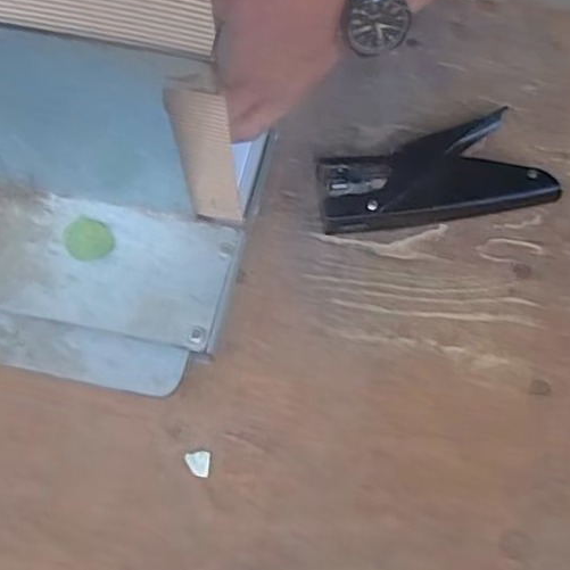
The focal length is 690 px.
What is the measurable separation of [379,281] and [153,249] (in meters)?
0.141

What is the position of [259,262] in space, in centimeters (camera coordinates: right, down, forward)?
(-1.6, -1.5, 44.3)

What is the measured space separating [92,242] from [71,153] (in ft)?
0.202

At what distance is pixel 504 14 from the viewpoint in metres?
0.530

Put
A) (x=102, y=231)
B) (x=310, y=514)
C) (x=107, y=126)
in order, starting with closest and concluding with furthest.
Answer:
(x=107, y=126) < (x=310, y=514) < (x=102, y=231)

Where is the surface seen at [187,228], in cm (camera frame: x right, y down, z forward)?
(-6.0, -3.5, 42.4)

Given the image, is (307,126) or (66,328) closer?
(66,328)

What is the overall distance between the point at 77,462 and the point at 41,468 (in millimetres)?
19

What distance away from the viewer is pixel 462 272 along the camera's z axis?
1.440ft

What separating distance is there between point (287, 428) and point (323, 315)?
70mm

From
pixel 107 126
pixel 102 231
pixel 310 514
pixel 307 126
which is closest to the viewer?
pixel 107 126

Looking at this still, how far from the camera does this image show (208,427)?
40.3cm

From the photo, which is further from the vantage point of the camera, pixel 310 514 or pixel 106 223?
pixel 106 223

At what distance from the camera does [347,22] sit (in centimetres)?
37.4

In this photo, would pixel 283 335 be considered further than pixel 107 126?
Yes

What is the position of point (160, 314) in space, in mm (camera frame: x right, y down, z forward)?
(-70, 16, 401)

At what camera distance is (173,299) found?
0.405 metres

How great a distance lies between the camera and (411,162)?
444 millimetres

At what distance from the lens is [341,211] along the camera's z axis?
437 mm

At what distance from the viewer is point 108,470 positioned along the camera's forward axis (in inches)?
15.55

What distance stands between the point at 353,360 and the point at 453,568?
0.118 meters

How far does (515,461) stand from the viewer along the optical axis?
39.5cm

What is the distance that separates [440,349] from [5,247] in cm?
26.9
